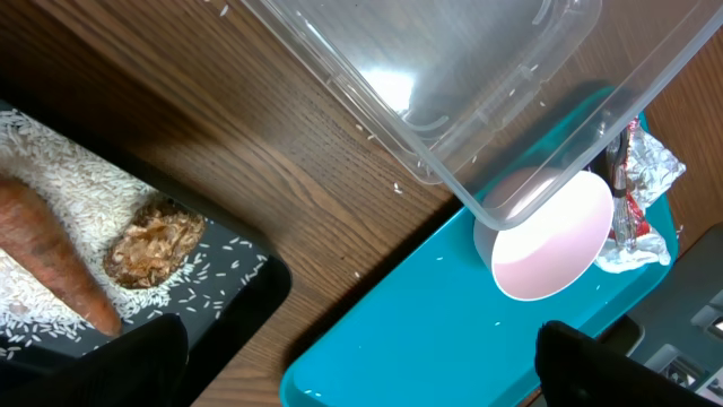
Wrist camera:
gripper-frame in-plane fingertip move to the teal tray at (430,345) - 2.8 in to the right and 8.8 in down
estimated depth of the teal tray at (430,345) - 14.8 in
